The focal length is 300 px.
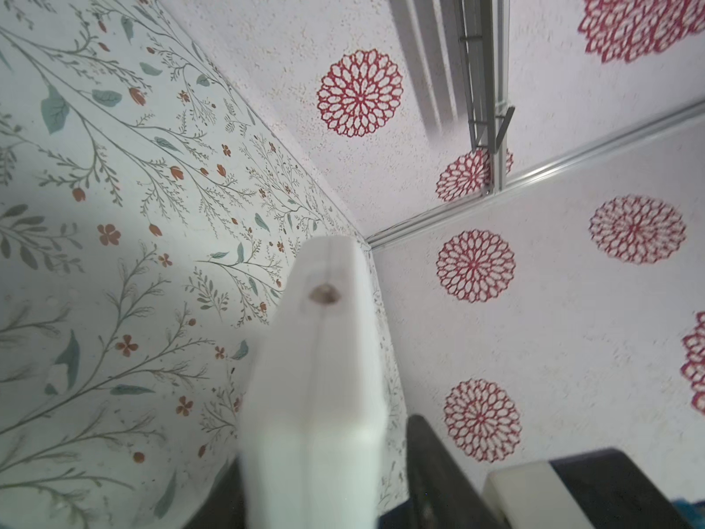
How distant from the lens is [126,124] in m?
0.262

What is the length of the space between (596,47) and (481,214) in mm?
412

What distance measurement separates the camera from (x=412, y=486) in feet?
0.248

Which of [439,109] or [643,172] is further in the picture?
[643,172]

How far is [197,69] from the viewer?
1.284 feet

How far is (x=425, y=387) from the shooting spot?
0.804 m

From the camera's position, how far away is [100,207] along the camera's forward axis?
21.9 cm

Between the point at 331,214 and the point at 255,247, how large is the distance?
333 millimetres

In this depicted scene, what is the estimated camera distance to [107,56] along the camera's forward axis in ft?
0.872

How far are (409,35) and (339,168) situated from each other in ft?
0.968

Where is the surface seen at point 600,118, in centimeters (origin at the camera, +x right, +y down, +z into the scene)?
(59.7, -32.8, 72.5)

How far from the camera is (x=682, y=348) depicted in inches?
24.48

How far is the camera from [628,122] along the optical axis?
2.464 feet

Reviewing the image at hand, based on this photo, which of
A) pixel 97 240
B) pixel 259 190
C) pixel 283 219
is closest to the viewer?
pixel 97 240

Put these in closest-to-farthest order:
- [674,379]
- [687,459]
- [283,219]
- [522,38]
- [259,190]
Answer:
[259,190], [283,219], [522,38], [687,459], [674,379]

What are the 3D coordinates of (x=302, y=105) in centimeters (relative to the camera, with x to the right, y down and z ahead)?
(-9.8, -29.0, 57.0)

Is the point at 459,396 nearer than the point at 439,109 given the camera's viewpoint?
No

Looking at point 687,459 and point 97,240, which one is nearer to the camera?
point 97,240

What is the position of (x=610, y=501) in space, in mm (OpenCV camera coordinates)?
(70, 60, 83)

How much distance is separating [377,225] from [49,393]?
84.9cm

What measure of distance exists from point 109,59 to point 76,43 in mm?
29

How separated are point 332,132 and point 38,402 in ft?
1.965

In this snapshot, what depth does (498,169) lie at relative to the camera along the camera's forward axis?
781mm
